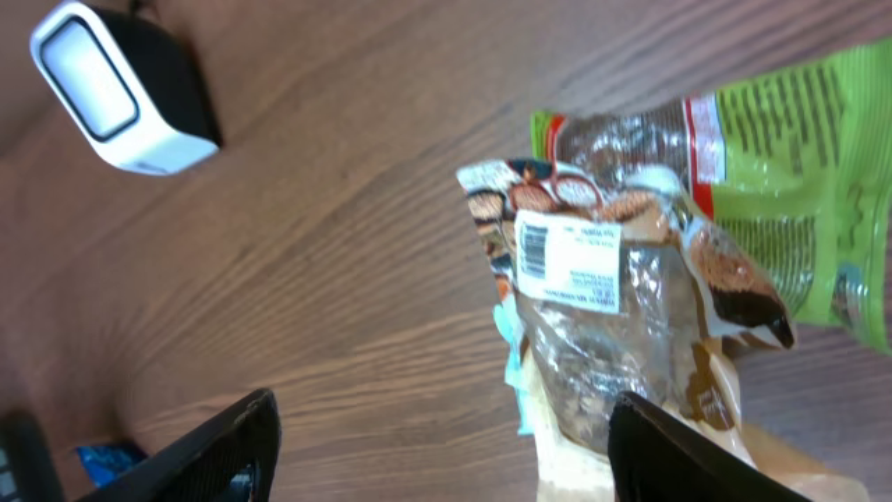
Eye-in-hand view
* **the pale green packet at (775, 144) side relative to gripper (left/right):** right
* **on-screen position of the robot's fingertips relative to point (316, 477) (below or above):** above
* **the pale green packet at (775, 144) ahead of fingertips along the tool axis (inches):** 5
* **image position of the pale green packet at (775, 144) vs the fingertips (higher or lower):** higher
